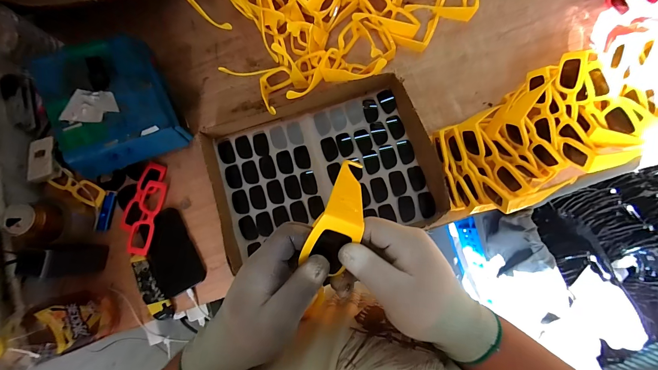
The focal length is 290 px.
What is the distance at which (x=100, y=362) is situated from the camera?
65.1 centimetres

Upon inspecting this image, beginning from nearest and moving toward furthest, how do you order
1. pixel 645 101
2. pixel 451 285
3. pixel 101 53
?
pixel 451 285 → pixel 645 101 → pixel 101 53

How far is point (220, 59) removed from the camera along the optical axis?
67.2 cm

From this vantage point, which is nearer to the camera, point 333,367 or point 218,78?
point 333,367

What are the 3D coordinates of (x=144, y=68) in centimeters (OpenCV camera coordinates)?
(-36.3, -22.8, 57.8)

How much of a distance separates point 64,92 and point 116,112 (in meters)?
0.10

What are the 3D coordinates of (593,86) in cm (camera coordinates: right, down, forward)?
(45.9, -17.0, 51.0)

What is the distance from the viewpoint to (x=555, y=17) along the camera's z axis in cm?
64.5

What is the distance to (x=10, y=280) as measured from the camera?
0.52m

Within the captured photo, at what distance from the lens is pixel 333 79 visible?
0.60 meters

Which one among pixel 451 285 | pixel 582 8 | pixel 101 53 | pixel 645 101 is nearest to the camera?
pixel 451 285

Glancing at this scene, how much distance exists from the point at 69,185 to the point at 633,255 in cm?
132.8

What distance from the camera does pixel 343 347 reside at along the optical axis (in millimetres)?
255

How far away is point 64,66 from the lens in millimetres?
546

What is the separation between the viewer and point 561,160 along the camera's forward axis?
525 mm

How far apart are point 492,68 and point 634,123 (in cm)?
26.2

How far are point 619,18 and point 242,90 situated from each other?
0.82 m

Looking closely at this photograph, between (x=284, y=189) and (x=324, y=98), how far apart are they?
0.21 metres

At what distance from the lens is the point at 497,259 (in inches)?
28.78

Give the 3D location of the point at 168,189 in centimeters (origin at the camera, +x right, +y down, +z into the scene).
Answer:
(-34.1, 0.9, 62.5)

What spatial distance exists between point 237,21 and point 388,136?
0.44 m

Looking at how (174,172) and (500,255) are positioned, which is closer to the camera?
(174,172)
